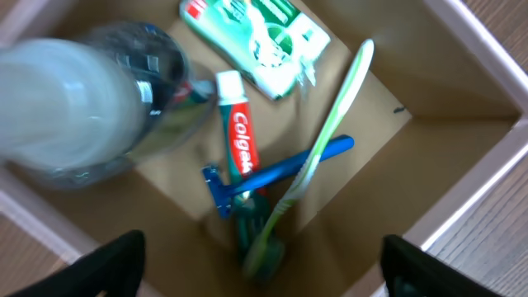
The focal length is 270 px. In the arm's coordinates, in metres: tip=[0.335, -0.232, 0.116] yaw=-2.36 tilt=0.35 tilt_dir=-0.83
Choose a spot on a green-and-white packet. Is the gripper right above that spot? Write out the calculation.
Green-and-white packet: at (260, 37)
Spot straight below the gripper: (261, 182)
Offset right in the image ≈ -0.002 m
Offset up in the image ≈ 0.098 m
Image right, in the arm's axes = (cos(yaw), sin(yaw)) = (cos(-2.36), sin(-2.36)) = (-0.710, -0.704)
Image up, in the arm's axes = (-sin(yaw), cos(yaw)) = (0.704, -0.710)
Move = offset right · image right + offset up · image up = -0.002 · (-0.710, -0.704) + 0.098 · (0.704, -0.710) = (0.070, -0.068) m
New position = tip + move = (0.335, -0.232) + (0.070, -0.068) = (0.405, -0.300) m
Length of the move = √(0.070² + (-0.068)²) = 0.098 m
Lined up (within 0.02 m)? 0.098 ≥ 0.02, so no
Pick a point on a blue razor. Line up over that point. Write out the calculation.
Blue razor: at (275, 171)
Spot straight below the gripper: (261, 182)
Offset right in the image ≈ 0.011 m
Offset up in the image ≈ 0.008 m
Image right, in the arm's axes = (cos(yaw), sin(yaw)) = (cos(-2.36), sin(-2.36)) = (-0.710, -0.704)
Image up, in the arm's axes = (-sin(yaw), cos(yaw)) = (0.704, -0.710)
Move = offset right · image right + offset up · image up = 0.011 · (-0.710, -0.704) + 0.008 · (0.704, -0.710) = (-0.002, -0.013) m
New position = tip + move = (0.335, -0.232) + (-0.002, -0.013) = (0.333, -0.245) m
Length of the move = √((-0.002)² + (-0.013)²) = 0.013 m
Lined up before the move (within 0.02 m)? 0.013 < 0.02, so yes
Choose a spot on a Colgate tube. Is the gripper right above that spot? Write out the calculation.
Colgate tube: at (238, 133)
Spot straight below the gripper: (261, 182)
Offset right in the image ≈ -0.016 m
Offset up in the image ≈ 0.035 m
Image right, in the arm's axes = (cos(yaw), sin(yaw)) = (cos(-2.36), sin(-2.36)) = (-0.710, -0.704)
Image up, in the arm's axes = (-sin(yaw), cos(yaw)) = (0.704, -0.710)
Move = offset right · image right + offset up · image up = -0.016 · (-0.710, -0.704) + 0.035 · (0.704, -0.710) = (0.036, -0.014) m
New position = tip + move = (0.335, -0.232) + (0.036, -0.014) = (0.371, -0.246) m
Length of the move = √(0.036² + (-0.014)²) = 0.039 m
Lined up (within 0.02 m)? 0.039 ≥ 0.02, so no
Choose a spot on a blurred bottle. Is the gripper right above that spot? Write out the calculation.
Blurred bottle: at (91, 99)
Spot straight below the gripper: (261, 182)
Offset right in the image ≈ -0.053 m
Offset up in the image ≈ 0.049 m
Image right, in the arm's axes = (cos(yaw), sin(yaw)) = (cos(-2.36), sin(-2.36)) = (-0.710, -0.704)
Image up, in the arm's axes = (-sin(yaw), cos(yaw)) = (0.704, -0.710)
Move = offset right · image right + offset up · image up = -0.053 · (-0.710, -0.704) + 0.049 · (0.704, -0.710) = (0.072, 0.003) m
New position = tip + move = (0.335, -0.232) + (0.072, 0.003) = (0.407, -0.229) m
Length of the move = √(0.072² + 0.003²) = 0.072 m
Lined up (within 0.02 m)? 0.072 ≥ 0.02, so no
